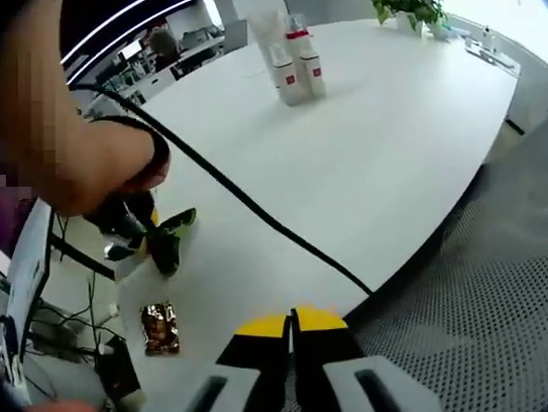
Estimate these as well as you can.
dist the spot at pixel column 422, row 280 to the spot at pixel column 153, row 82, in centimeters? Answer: 256.4 cm
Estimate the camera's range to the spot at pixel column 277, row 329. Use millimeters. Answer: 80 mm
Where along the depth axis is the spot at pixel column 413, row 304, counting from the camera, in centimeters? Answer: 14.1 cm
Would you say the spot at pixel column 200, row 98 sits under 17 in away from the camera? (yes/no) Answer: no
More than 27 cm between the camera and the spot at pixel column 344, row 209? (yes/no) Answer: no
